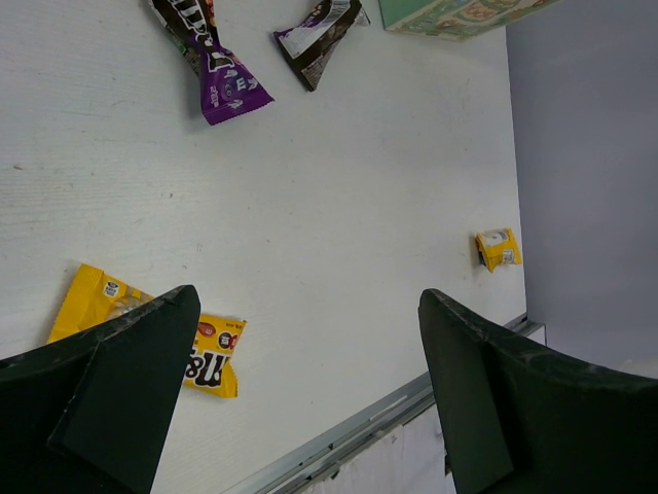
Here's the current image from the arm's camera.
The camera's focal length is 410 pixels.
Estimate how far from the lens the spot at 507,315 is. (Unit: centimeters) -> About 71.1 cm
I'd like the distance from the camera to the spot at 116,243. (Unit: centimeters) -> About 27.8 cm
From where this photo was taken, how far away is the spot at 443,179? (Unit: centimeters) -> About 57.0 cm
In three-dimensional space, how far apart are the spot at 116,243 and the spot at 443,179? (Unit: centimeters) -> About 44.0 cm
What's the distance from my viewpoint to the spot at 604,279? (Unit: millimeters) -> About 722 mm
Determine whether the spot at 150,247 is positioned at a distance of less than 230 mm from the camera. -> No
